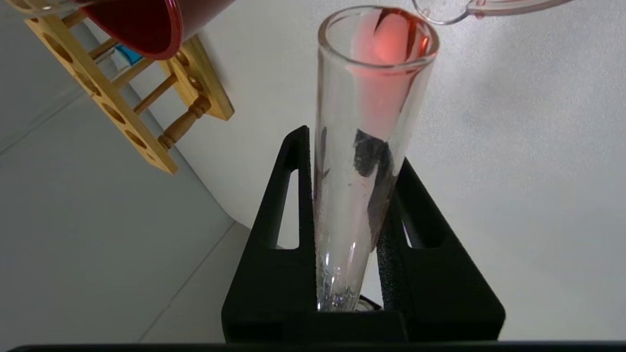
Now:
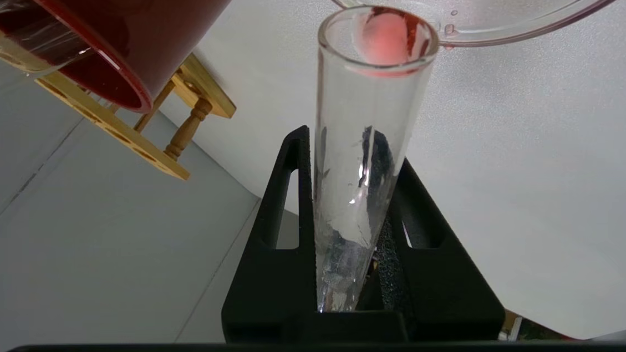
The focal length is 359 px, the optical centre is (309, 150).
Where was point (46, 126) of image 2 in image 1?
[33, 108]
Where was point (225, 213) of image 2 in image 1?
[198, 232]
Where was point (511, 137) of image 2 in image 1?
[508, 149]
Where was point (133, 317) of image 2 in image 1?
[80, 331]
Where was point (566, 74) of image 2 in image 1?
[569, 80]
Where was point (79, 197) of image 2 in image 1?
[49, 188]
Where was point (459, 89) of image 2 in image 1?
[465, 95]
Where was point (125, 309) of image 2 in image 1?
[73, 320]
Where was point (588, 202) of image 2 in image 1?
[575, 224]
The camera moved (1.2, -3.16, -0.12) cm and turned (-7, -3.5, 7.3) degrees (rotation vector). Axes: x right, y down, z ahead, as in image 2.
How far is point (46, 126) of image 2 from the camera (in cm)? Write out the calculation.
Match in image 1: (33, 108)
Lens distortion: small
With the camera's turn undone = (33, 108) rotated by (7, 3.5, -7.3) degrees = (57, 99)
Parallax in y = 99 - 126 = -27 px
Pixels from centre = 99 - 150 = -51 px
Depth = (focal length * move down - pixels from centre * move ahead) / parallax = (359 * (-3.16) - (-51) * (-0.12)) / (-27) = (-1134.44 - 6.12) / (-27) = -1140.56 / (-27) = 42.2 cm
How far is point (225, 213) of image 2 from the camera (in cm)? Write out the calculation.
Match in image 1: (198, 232)
Lens distortion: small
With the camera's turn undone = (198, 232) rotated by (7, 3.5, -7.3) degrees = (232, 198)
Parallax in y = 198 - 213 = -15 px
Pixels from centre = 198 - 150 = 48 px
Depth = (focal length * move down - pixels from centre * move ahead) / parallax = (359 * (-3.16) - 48 * (-0.12)) / (-15) = (-1134.44 - (-5.76)) / (-15) = -1128.68 / (-15) = 75.2 cm
